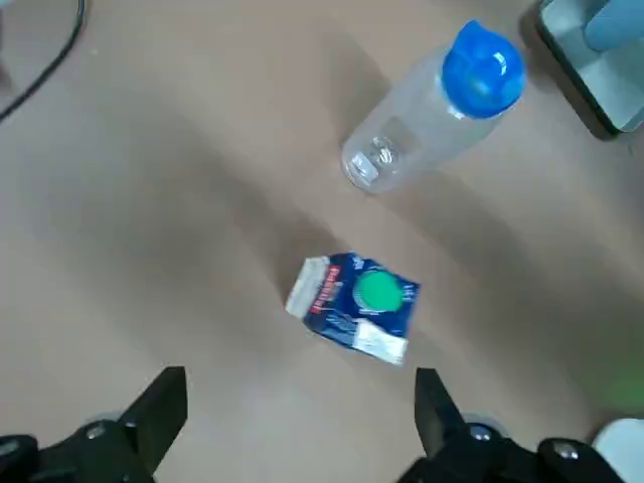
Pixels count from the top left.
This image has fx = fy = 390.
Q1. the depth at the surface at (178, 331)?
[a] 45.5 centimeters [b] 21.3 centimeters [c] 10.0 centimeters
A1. a

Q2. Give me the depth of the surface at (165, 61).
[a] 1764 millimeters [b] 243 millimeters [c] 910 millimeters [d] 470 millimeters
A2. d

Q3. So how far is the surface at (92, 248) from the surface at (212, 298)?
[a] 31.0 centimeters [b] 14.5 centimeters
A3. b

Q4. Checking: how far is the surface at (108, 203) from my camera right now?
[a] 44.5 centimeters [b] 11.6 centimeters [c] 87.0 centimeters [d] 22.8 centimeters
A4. a

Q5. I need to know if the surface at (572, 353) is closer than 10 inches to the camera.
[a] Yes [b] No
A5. b

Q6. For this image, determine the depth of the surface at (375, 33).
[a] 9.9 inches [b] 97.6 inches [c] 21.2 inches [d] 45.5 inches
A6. c

